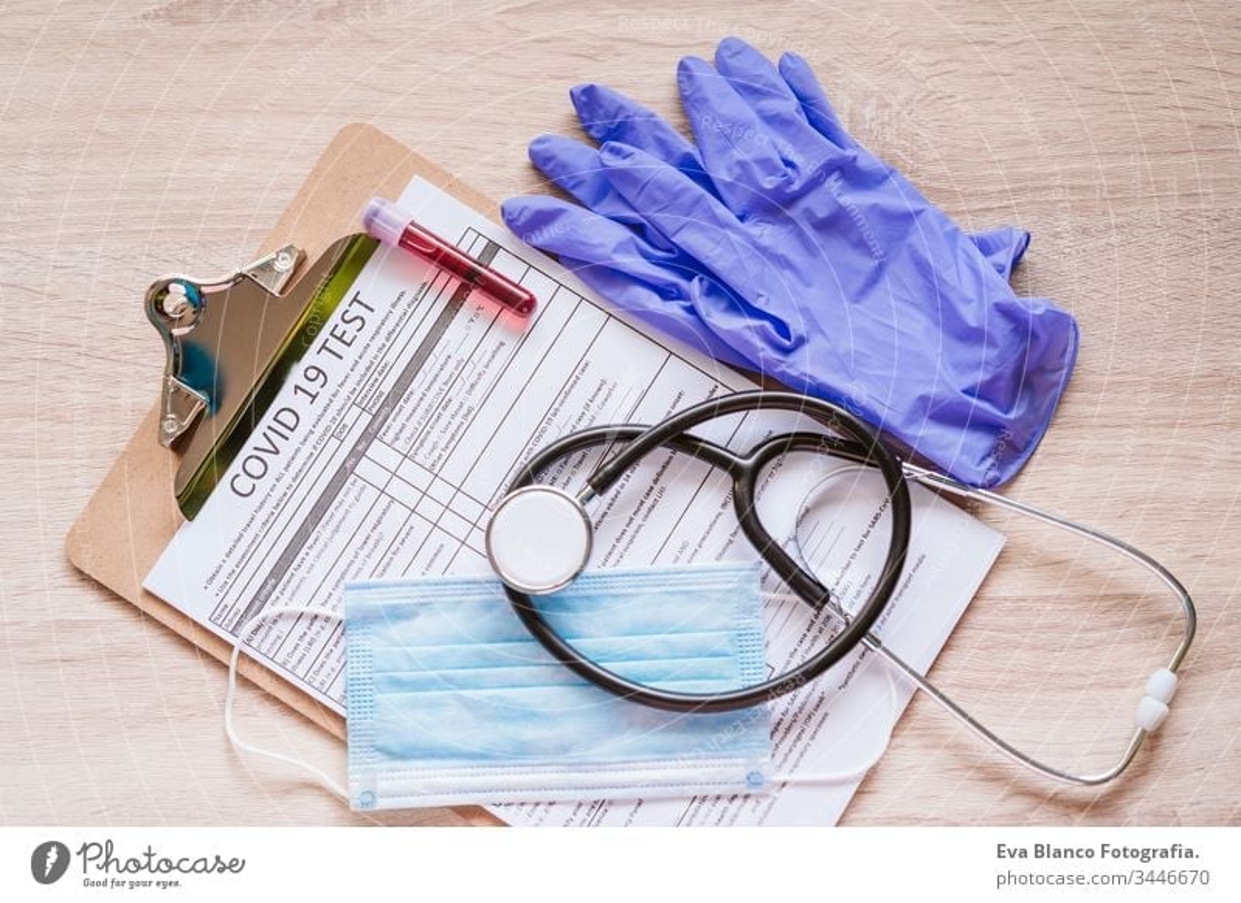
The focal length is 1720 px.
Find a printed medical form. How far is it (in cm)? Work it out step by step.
Pixel: (456, 453)
Edge pixels: (270, 410), (947, 633)
Apparent span = √((947 - 270)² + (633 - 410)²) = 713 px
Actual span ≈ 30.4 cm
Depth = focal length · actual span / apparent span = 1720 · 30.4 / 713 = 73.3 cm
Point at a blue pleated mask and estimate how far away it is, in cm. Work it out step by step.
Pixel: (540, 712)
Edge pixels: (348, 703), (763, 675)
Apparent span = √((763 - 348)² + (703 - 675)²) = 416 px
Actual span ≈ 17.6 cm
Depth = focal length · actual span / apparent span = 1720 · 17.6 / 416 = 72.8 cm
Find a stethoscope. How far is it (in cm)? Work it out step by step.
Pixel: (568, 534)
Edge pixels: (506, 497), (1189, 646)
Apparent span = √((1189 - 506)² + (646 - 497)²) = 699 px
Actual span ≈ 28.6 cm
Depth = focal length · actual span / apparent span = 1720 · 28.6 / 699 = 70.4 cm
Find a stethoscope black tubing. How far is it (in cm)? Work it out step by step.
Pixel: (750, 525)
Edge pixels: (517, 615), (898, 469)
Apparent span = √((898 - 517)² + (615 - 469)²) = 408 px
Actual span ≈ 16.8 cm
Depth = focal length · actual span / apparent span = 1720 · 16.8 / 408 = 70.8 cm
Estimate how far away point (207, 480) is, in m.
0.732
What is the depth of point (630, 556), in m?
0.736
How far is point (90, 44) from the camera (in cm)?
75.8
